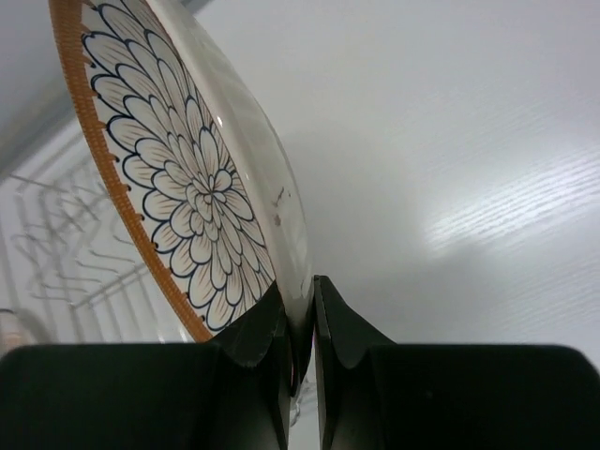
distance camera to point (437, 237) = 32.8 centimeters.
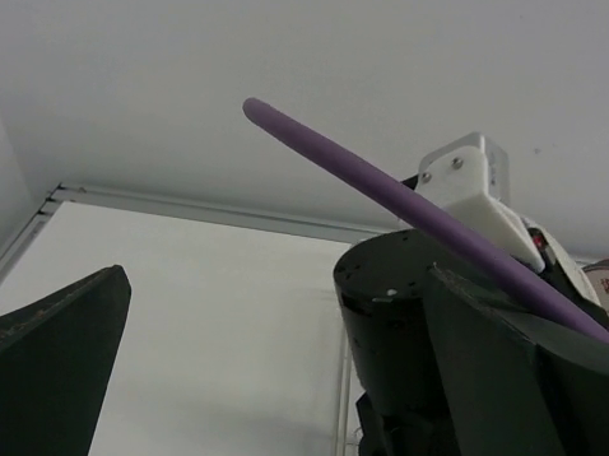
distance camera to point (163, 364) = 54.0 centimeters.
